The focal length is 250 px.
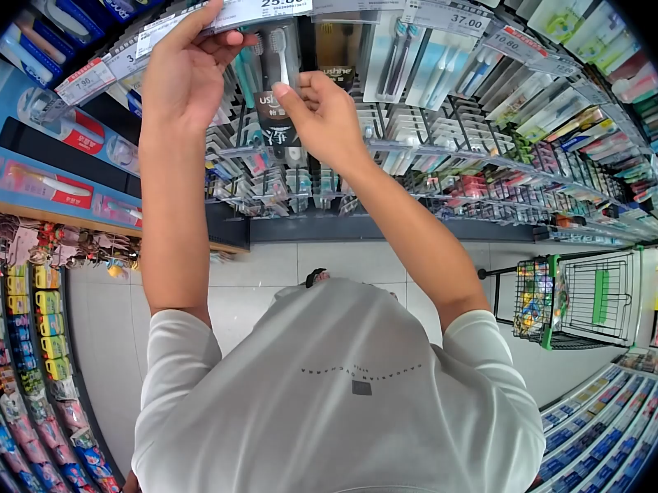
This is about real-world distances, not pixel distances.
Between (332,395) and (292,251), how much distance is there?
1.224 meters

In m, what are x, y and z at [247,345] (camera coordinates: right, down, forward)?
(-0.088, 0.106, 0.247)

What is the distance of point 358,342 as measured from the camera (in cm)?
27.1

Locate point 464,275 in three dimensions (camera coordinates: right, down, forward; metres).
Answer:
(0.167, 0.034, 0.277)

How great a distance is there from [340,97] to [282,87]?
0.064m

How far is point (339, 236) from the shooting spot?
1390 mm

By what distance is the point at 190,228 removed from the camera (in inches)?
8.23

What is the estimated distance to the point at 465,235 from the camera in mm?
1321

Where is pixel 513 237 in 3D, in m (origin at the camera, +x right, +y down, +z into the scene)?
(1.210, -0.073, 1.325)

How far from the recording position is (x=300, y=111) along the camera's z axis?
0.229 m

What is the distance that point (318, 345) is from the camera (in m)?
0.261

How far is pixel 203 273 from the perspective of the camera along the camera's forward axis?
262mm

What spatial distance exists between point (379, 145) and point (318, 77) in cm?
20.4

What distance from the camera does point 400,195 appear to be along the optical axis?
0.262 m

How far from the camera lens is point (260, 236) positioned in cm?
133.9

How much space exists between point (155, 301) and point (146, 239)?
0.080 m
